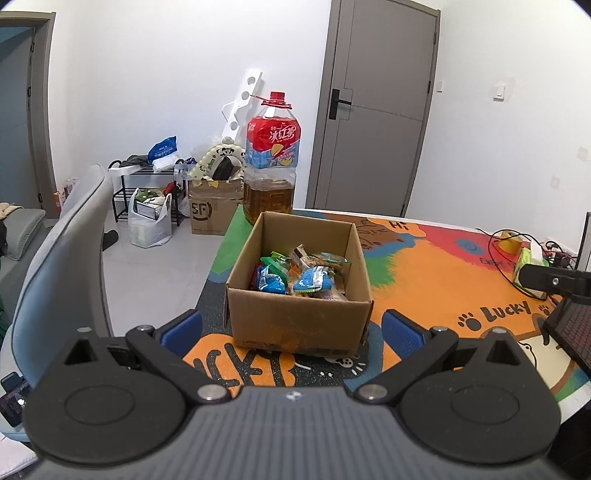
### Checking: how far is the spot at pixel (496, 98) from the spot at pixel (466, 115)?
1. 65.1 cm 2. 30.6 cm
2. 30.6 cm

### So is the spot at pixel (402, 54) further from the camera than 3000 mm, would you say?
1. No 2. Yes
1. No

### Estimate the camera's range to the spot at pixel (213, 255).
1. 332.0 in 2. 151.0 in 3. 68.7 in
3. 68.7 in

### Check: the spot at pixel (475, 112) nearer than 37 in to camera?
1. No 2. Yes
1. No

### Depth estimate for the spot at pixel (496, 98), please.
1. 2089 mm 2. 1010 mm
2. 1010 mm

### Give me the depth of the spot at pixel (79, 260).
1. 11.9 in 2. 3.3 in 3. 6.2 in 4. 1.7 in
1. 11.9 in

